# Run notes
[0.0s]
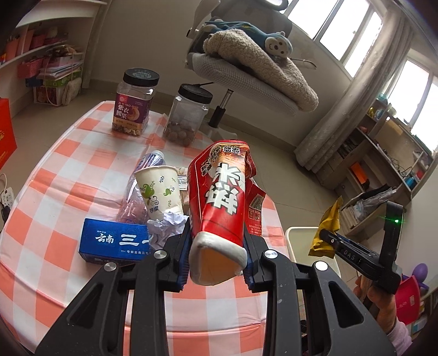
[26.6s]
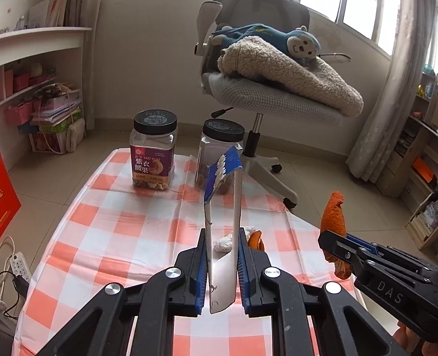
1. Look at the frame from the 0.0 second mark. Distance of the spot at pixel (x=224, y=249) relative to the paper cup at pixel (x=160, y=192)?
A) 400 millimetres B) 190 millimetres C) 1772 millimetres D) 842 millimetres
B
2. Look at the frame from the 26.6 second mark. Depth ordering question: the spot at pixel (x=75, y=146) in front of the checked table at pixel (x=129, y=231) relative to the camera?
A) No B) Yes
A
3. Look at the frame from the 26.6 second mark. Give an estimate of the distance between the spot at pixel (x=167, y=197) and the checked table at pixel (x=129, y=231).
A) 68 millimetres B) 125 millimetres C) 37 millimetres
B
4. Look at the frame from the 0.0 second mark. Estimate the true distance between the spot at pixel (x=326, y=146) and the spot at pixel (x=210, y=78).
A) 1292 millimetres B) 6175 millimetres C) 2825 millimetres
A
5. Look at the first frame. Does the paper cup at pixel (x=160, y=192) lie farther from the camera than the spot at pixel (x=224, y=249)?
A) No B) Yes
B
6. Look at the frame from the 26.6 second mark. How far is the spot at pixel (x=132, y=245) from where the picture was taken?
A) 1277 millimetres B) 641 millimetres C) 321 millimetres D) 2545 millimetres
C
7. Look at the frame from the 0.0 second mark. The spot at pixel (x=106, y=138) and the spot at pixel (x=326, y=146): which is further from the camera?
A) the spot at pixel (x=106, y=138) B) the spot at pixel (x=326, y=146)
B
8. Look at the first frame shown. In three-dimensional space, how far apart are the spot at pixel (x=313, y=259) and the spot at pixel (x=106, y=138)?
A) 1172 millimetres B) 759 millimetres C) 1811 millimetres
B
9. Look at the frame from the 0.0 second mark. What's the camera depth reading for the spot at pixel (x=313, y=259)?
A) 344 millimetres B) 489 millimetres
B
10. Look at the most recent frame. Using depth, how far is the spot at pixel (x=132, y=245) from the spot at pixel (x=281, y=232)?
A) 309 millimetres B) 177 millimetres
A
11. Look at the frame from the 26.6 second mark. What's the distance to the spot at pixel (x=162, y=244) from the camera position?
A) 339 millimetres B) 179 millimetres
A
